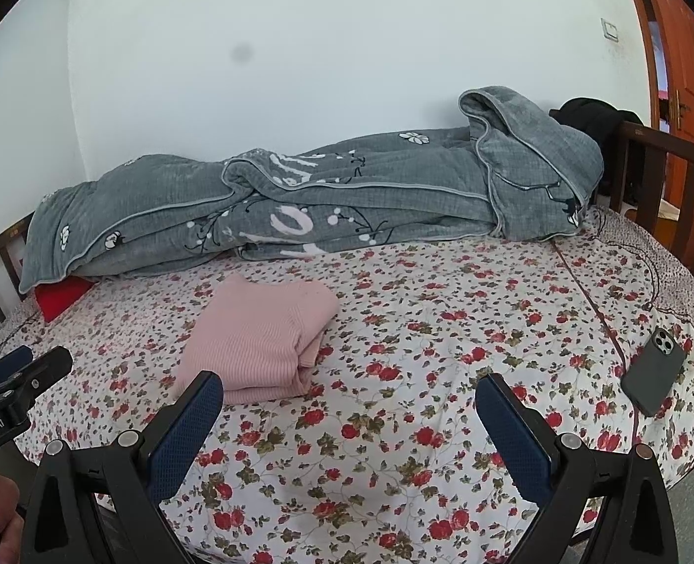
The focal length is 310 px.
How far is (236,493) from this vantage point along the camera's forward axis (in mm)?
251

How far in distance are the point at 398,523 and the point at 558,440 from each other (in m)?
0.238

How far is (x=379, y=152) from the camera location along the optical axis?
79.5 centimetres

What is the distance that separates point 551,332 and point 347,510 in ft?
1.121

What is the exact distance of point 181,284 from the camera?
677mm

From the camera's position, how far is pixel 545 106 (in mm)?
767

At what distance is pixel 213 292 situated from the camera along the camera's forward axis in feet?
2.063

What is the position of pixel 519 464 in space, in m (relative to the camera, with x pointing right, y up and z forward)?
(0.055, -0.058, 0.073)

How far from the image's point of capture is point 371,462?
26.2 cm

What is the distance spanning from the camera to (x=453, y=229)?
0.650 m

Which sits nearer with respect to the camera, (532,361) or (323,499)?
(323,499)

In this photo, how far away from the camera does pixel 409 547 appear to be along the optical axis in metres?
0.200

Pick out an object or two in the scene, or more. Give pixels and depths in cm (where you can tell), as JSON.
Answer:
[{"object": "garment", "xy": [260, 342], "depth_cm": 35.6}, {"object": "orange door", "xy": [685, 75]}, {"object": "dark phone", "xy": [656, 372]}]

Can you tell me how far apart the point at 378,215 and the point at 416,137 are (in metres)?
0.351

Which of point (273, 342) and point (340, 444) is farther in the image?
point (273, 342)

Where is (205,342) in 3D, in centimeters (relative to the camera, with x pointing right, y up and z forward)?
(-18.9, -7.9, 37.0)

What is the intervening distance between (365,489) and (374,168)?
633mm

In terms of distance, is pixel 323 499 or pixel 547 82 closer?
pixel 323 499
